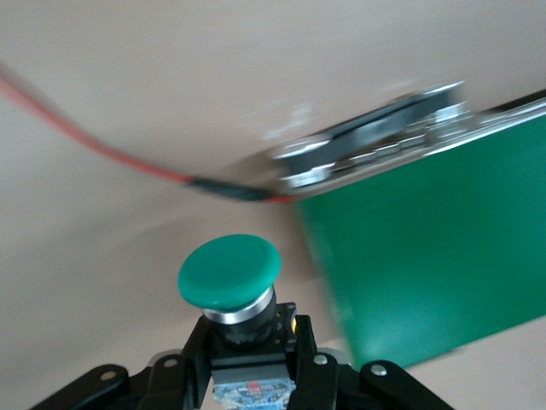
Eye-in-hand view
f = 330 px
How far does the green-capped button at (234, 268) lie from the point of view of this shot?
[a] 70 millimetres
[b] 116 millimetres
[b] 116 millimetres
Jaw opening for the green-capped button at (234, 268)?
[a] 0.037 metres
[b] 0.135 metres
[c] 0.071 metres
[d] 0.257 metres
[a] 0.037 metres
